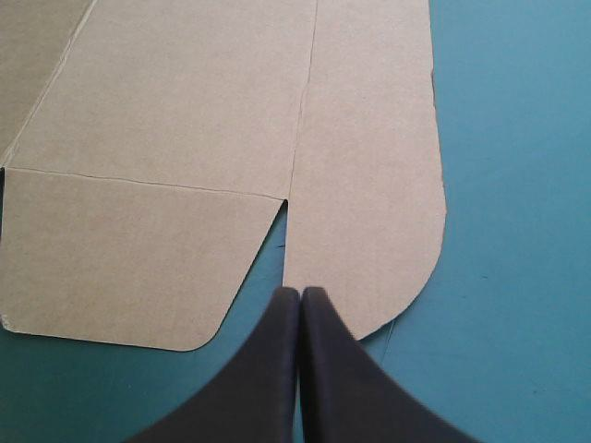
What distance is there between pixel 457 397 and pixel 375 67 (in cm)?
22.8

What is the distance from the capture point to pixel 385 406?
0.226ft

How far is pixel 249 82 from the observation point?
1.088ft

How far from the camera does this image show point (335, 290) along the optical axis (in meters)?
0.25

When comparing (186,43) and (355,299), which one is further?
(186,43)

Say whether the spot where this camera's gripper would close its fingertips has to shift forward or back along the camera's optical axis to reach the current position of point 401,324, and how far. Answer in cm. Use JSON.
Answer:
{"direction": "forward", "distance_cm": 12.3}

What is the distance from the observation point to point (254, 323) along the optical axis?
24.2 centimetres

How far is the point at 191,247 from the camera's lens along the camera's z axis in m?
0.26

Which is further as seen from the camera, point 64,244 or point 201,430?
point 64,244

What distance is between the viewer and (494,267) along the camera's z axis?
26.2cm

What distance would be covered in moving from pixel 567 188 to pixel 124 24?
0.34 m

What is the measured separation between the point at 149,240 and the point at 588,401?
0.806 feet

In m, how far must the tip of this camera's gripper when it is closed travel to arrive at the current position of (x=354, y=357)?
0.04

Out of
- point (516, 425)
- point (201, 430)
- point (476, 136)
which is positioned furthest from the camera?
point (476, 136)

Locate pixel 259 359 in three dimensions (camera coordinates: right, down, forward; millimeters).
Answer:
(-6, 29, 83)

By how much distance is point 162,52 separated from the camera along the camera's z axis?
1.118 ft

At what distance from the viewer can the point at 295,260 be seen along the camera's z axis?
10.24 inches

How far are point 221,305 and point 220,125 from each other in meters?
0.12

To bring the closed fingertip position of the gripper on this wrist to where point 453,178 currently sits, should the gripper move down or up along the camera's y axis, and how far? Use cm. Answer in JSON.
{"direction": "up", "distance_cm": 4.6}

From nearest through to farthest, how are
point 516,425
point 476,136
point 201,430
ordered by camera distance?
point 201,430, point 516,425, point 476,136

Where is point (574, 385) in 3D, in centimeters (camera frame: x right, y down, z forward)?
(14.2, 9.4, 23.3)

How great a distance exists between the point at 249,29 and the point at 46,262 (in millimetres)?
225

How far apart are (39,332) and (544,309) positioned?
268 millimetres

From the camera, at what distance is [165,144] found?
299mm

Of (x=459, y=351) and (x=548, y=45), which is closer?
(x=459, y=351)

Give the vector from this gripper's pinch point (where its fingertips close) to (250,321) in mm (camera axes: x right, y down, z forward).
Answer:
(-25, 32, 120)

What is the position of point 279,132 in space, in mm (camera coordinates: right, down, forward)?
(-10, -45, 306)
